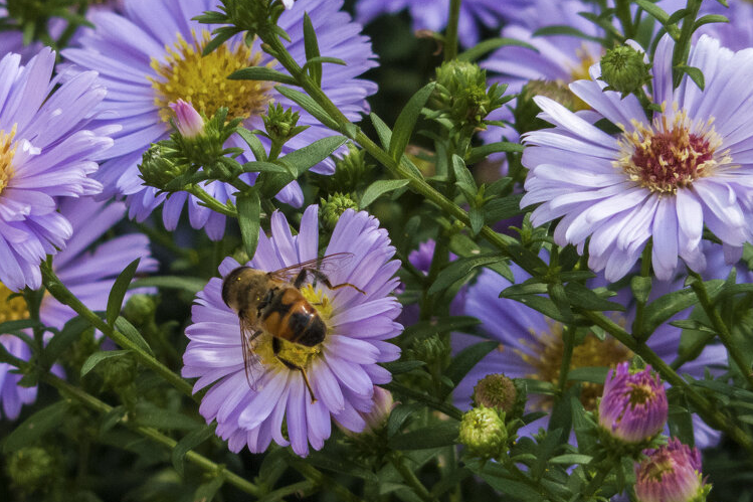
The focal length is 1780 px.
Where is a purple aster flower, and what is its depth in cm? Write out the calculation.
Position in the image: (198, 78)
Edges: (105, 101), (370, 47)
Size in the image = sqrt((370 - 105)^2 + (101 - 47)^2) = 270 px
Real size ≈ 3.6 cm
Depth = focal length * real size / size in the image = 1780 * 3.6 / 270 = 23.7 cm
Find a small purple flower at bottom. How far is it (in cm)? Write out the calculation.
Position in the image: (292, 365)
Edges: (226, 442), (383, 229)
Size in the image = sqrt((383 - 226)^2 + (442 - 229)^2) = 265 px
Real size ≈ 3.0 cm
Depth = focal length * real size / size in the image = 1780 * 3.0 / 265 = 20.2 cm
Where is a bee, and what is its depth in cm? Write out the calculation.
Position in the image: (279, 311)
Edges: (243, 371), (334, 253)
Size in the image = sqrt((334 - 243)^2 + (371 - 253)^2) = 149 px
Real size ≈ 1.7 cm
Depth = focal length * real size / size in the image = 1780 * 1.7 / 149 = 20.3 cm
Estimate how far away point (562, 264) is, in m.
0.208
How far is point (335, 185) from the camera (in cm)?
21.4
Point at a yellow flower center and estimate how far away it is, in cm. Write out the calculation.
Position in the image: (208, 78)
Edges: (150, 66), (270, 85)
Size in the image = sqrt((270 - 150)^2 + (85 - 66)^2) = 121 px
Real size ≈ 1.6 cm
Depth = focal length * real size / size in the image = 1780 * 1.6 / 121 = 23.5 cm
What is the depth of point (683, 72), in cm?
20.7
